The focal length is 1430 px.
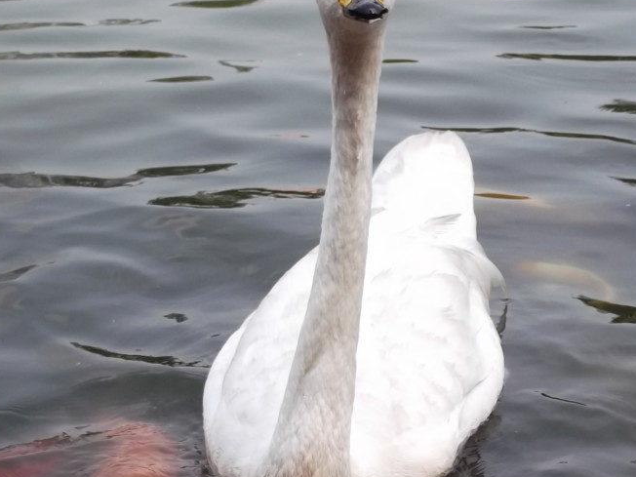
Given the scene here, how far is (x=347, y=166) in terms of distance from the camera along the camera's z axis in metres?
5.48

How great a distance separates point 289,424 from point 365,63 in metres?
1.47

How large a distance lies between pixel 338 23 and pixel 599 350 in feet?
8.96

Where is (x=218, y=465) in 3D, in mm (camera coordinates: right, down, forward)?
(-412, 949, 6039)

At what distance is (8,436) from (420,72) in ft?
17.2

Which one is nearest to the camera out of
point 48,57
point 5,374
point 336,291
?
point 336,291

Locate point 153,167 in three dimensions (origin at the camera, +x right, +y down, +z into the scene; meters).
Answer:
(-1.06, -0.46, 9.29)

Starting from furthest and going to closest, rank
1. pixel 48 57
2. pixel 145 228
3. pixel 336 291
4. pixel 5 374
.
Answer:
pixel 48 57 → pixel 145 228 → pixel 5 374 → pixel 336 291

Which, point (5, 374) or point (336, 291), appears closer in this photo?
point (336, 291)

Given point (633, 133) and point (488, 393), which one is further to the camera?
point (633, 133)

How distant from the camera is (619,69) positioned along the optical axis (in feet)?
34.4

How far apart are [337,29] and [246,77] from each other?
18.9 feet

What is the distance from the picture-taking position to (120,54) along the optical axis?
11230mm

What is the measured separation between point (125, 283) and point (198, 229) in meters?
0.69

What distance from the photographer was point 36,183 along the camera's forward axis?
9.10m

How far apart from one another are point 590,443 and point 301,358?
148cm

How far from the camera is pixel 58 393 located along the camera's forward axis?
6.85 meters

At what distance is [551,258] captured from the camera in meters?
8.01

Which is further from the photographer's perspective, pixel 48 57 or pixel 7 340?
pixel 48 57

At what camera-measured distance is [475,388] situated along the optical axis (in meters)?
6.52

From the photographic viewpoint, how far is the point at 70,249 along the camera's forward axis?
8.21 m

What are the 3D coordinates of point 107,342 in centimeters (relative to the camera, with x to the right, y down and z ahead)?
(-106, 53, 731)

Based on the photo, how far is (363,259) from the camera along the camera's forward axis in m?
5.68
